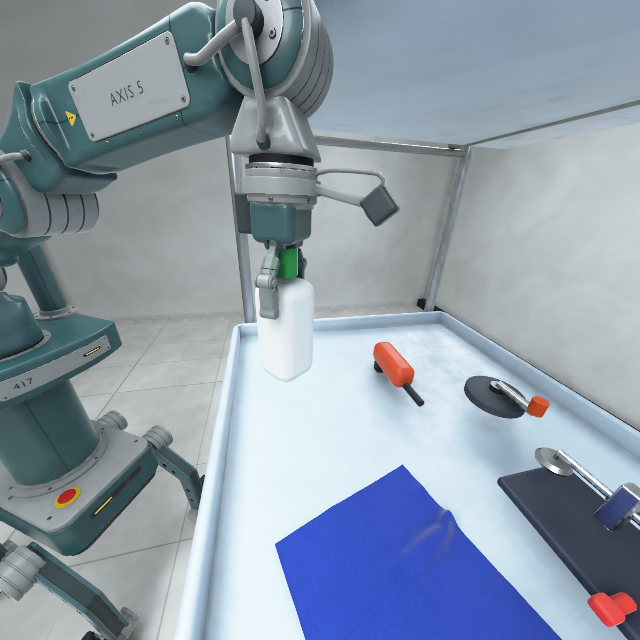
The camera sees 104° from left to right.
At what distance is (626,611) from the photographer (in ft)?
0.75

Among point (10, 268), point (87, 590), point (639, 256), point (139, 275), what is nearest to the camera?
point (87, 590)

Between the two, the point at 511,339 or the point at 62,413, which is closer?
the point at 62,413

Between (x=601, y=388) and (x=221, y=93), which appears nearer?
(x=221, y=93)

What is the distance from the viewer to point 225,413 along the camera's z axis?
473 millimetres

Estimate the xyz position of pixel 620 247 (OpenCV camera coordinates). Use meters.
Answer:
(1.662, -0.401, 1.370)

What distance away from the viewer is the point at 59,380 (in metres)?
0.55

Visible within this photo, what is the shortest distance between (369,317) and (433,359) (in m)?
0.25

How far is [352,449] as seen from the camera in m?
0.46

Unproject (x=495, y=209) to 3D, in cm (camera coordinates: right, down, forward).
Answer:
(147.4, -92.8, 207.9)

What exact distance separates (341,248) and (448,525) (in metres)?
2.49

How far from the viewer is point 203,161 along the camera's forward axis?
80.21 inches

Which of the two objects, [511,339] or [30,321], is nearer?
[30,321]

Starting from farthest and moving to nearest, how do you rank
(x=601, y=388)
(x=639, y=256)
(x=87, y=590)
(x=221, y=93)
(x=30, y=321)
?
(x=601, y=388) → (x=639, y=256) → (x=87, y=590) → (x=30, y=321) → (x=221, y=93)

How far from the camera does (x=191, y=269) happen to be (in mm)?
2376

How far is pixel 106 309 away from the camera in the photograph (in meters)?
2.37

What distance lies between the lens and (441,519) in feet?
1.16

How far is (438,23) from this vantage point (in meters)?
0.23

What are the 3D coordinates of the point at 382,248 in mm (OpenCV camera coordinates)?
(683, -782, 2707)

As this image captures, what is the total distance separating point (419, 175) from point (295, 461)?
2.83m

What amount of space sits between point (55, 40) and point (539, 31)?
9.219 feet

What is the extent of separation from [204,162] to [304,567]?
2541 millimetres

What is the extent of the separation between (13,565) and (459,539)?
0.92 metres
